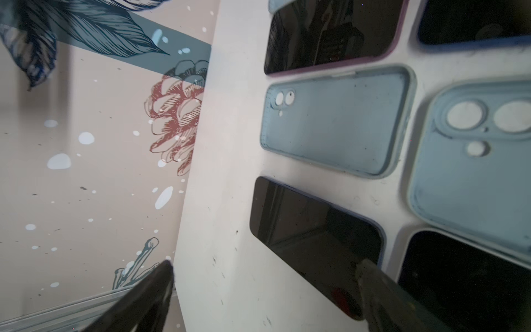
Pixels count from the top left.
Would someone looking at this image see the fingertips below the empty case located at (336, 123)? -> yes
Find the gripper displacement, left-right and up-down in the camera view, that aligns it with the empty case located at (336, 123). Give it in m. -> 0.064 to the right / 0.042 up
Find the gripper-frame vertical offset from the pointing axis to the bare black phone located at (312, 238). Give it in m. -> 0.047 down
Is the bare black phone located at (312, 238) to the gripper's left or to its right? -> right
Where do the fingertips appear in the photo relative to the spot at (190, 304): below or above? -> above
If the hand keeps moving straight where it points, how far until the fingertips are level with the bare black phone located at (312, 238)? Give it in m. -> 0.060
